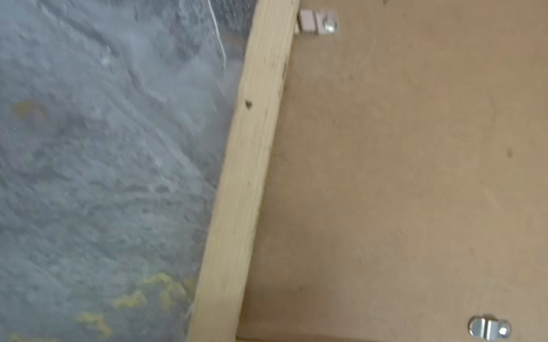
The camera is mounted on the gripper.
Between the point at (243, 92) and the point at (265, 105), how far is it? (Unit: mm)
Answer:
8mm
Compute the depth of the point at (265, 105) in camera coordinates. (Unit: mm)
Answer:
121mm
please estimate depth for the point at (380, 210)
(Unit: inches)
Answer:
5.2in
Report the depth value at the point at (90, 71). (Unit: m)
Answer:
0.135m
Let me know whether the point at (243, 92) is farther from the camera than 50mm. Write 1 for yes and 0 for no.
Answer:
1
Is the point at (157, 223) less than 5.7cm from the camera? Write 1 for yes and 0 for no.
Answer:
0
